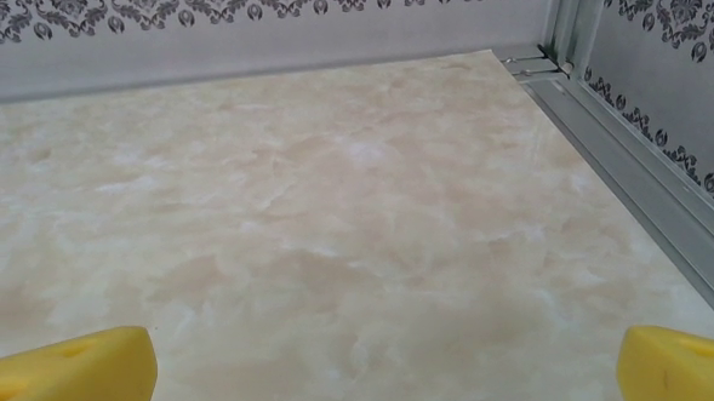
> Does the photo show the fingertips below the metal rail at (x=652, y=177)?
Yes
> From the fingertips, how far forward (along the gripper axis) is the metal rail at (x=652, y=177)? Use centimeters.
25.9 cm
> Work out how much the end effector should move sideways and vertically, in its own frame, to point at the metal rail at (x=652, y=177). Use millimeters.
Right: 208 mm / down: 93 mm
